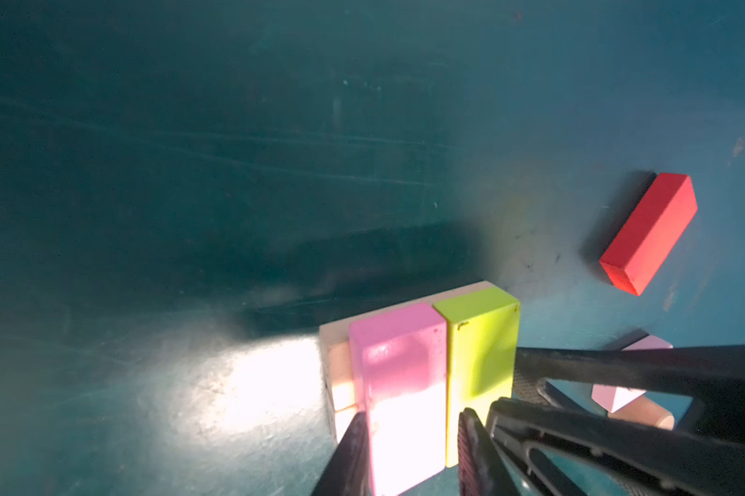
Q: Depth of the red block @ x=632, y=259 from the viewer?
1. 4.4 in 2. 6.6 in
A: 2
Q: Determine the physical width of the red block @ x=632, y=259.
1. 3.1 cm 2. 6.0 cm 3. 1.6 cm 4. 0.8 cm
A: 1
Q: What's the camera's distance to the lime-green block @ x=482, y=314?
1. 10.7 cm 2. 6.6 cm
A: 1
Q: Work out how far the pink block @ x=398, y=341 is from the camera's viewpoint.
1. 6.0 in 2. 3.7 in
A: 2
